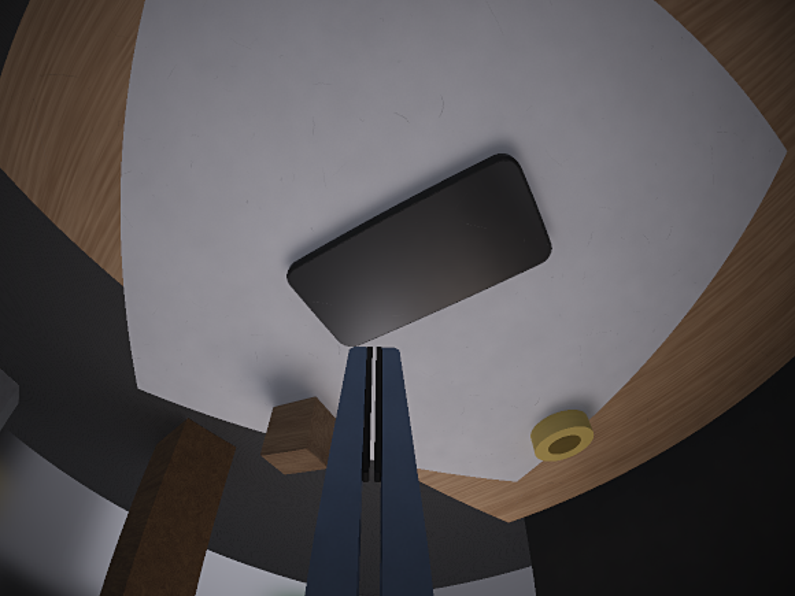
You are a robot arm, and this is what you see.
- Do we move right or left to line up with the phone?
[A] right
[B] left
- A
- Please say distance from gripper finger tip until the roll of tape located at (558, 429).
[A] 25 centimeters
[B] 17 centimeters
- A
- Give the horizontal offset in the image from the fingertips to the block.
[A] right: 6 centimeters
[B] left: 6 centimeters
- B
